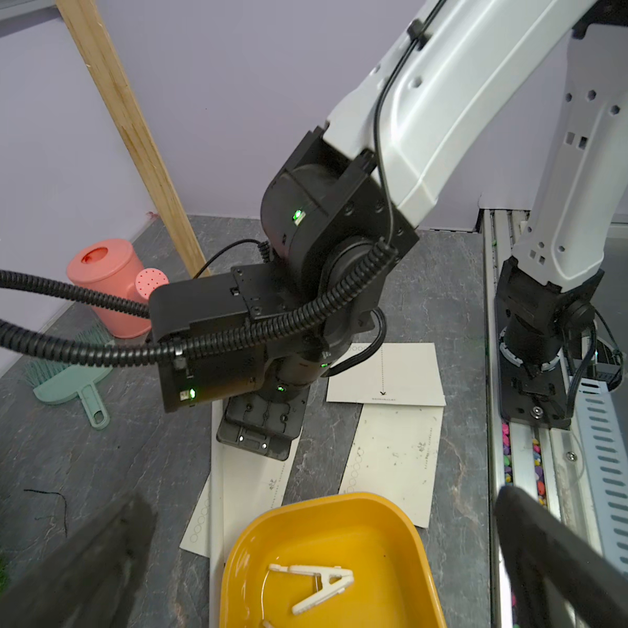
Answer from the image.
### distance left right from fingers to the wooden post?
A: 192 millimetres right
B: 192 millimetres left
B: 192 millimetres left

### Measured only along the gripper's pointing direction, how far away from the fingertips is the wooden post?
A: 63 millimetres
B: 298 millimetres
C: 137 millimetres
B: 298 millimetres

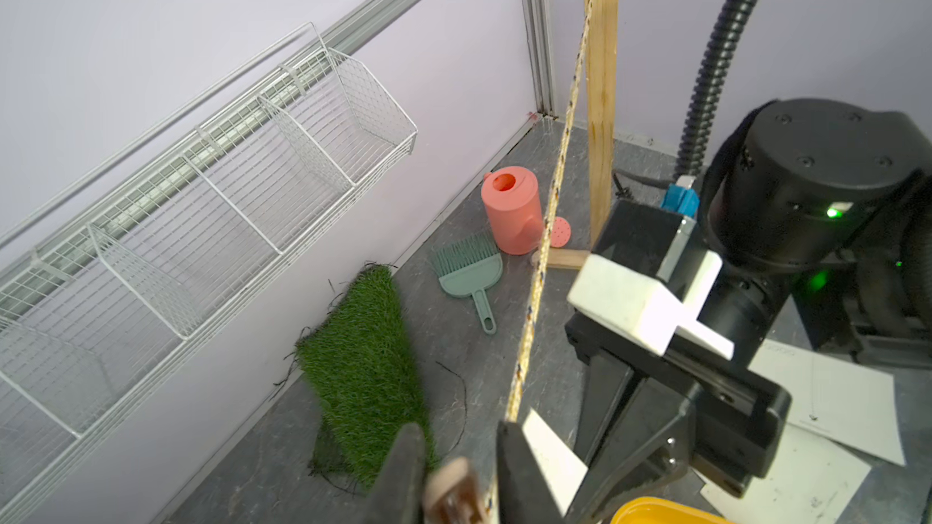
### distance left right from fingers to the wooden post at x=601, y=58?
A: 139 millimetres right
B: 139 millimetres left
A: 139 millimetres right

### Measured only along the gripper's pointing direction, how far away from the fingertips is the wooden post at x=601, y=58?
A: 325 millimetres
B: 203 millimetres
A: 325 millimetres

